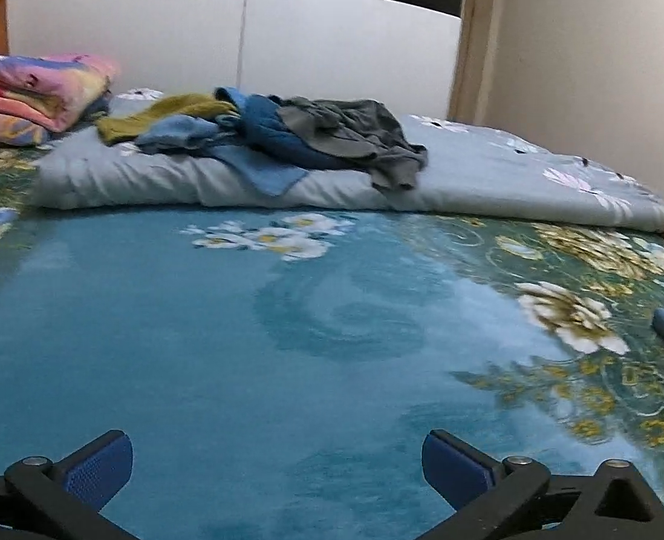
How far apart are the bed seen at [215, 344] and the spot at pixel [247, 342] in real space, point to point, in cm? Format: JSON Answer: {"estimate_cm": 2.7}
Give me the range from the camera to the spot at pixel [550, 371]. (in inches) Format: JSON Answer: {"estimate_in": 15.4}
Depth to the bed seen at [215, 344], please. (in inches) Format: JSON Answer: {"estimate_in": 14.4}
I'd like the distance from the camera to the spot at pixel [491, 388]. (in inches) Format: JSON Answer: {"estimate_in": 14.2}
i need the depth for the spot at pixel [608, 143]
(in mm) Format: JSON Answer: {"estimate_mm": 2347}
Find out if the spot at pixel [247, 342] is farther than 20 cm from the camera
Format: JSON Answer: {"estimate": true}
